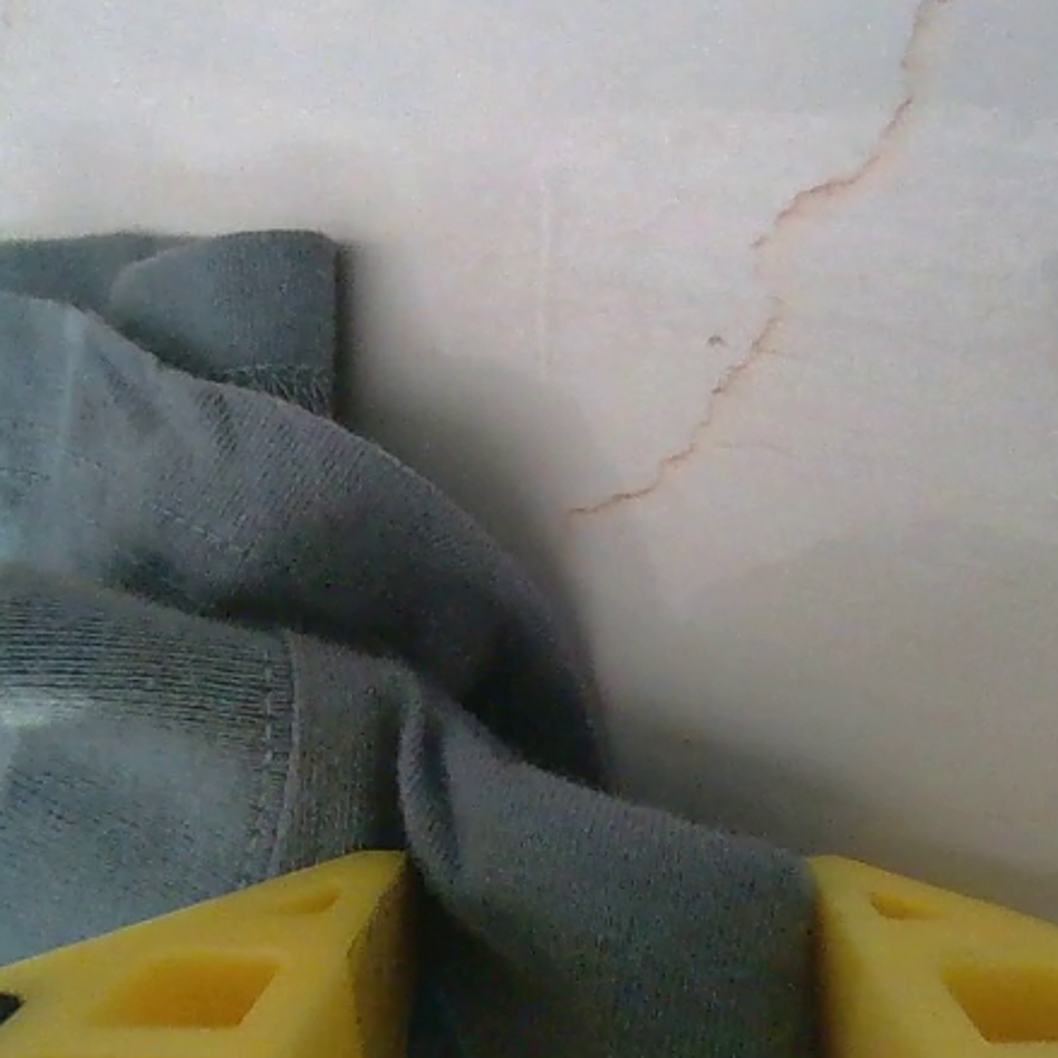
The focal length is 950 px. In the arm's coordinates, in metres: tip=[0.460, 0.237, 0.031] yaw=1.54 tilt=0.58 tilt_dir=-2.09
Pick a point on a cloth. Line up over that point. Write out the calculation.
Cloth: at (169, 649)
Going straight down, the gripper lands at: (604, 897)
Offset right in the image ≈ -0.039 m
Offset up in the image ≈ 0.025 m
Image right, in the arm's axes = (cos(yaw), sin(yaw)) = (cos(1.54), sin(1.54)) = (0.031, 1.000)
Image up, in the arm's axes = (-sin(yaw), cos(yaw)) = (-1.000, 0.031)
Move = offset right × image right + offset up × image up = -0.039 × (0.031, 1.000) + 0.025 × (-1.000, 0.031) = (-0.026, -0.038) m
Target = tip + move = (0.460, 0.237) + (-0.026, -0.038) = (0.434, 0.199) m
Length of the move = √((-0.026)² + (-0.038)²) = 0.046 m
Lined up to begin with (within 0.02 m)? 0.046 ≥ 0.02, so no
